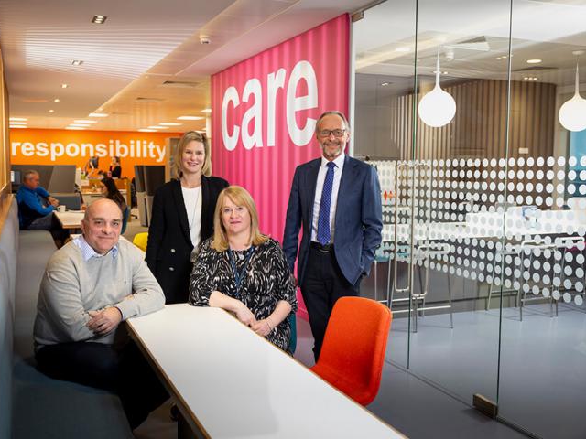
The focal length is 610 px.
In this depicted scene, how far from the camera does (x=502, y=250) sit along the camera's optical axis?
142 inches

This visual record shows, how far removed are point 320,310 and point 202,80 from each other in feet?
21.3

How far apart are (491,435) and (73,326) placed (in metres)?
2.33

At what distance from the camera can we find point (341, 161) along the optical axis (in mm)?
3679

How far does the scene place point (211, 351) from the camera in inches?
87.8

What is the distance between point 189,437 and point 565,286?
202 centimetres

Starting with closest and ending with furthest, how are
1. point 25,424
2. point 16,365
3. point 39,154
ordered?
point 25,424
point 16,365
point 39,154

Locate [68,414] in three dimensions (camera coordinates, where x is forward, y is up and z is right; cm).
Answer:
(234, -76, -87)

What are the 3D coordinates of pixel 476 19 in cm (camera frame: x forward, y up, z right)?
(376, 124, 114)

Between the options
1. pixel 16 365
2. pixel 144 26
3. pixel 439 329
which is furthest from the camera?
pixel 144 26

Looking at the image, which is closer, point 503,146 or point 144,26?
point 503,146

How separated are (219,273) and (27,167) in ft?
38.9

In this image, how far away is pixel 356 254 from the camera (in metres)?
3.54

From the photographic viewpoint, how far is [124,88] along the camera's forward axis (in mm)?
9745

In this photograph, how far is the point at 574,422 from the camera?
330 cm

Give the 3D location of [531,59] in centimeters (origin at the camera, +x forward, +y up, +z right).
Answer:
(339, 89, 133)

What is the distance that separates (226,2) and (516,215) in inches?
103

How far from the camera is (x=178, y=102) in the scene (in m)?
12.6

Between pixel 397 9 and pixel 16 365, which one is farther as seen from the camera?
pixel 397 9

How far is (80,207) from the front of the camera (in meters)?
12.0

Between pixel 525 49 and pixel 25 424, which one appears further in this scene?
pixel 525 49

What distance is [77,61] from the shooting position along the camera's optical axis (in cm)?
702

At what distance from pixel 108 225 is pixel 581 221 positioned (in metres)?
2.33
